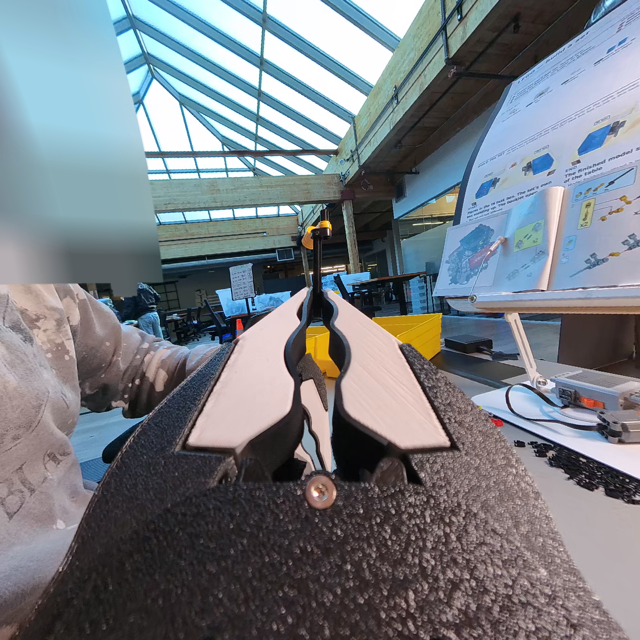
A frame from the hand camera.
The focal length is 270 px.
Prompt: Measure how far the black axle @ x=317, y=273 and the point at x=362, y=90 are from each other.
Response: From the black axle @ x=317, y=273 to the point at x=362, y=90 it is 228.6 in.

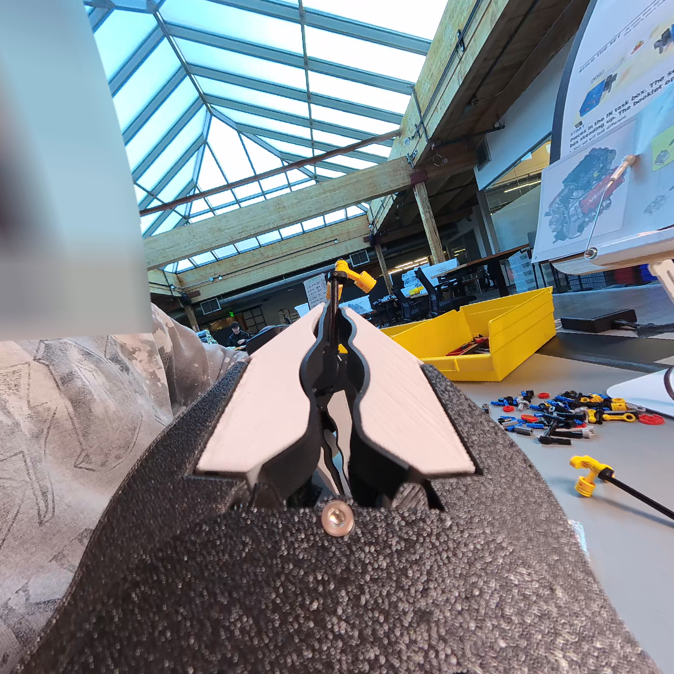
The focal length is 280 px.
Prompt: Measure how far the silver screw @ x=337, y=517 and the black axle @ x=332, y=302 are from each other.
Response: From the silver screw @ x=337, y=517 to the black axle @ x=332, y=302 it is 3.8 in.

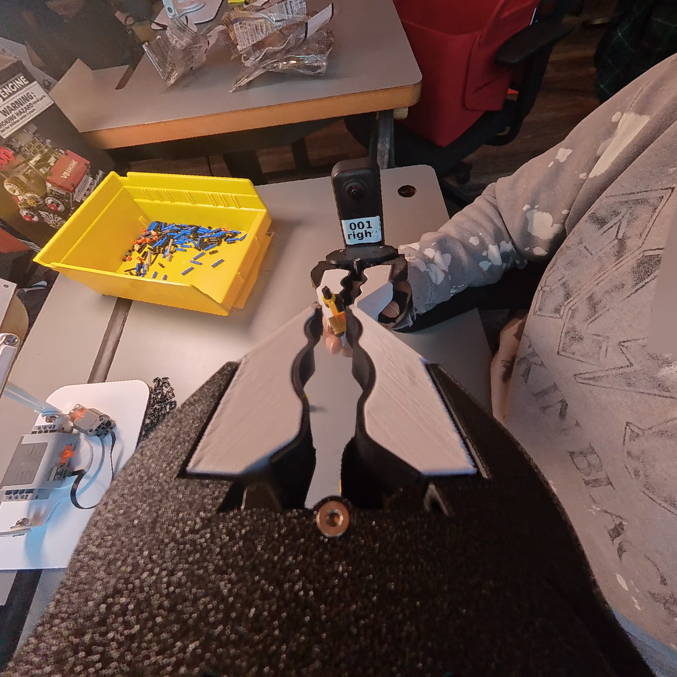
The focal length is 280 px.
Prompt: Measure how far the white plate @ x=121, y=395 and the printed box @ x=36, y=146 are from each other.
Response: From the white plate @ x=121, y=395 to the printed box @ x=36, y=146 it is 16.1 in.

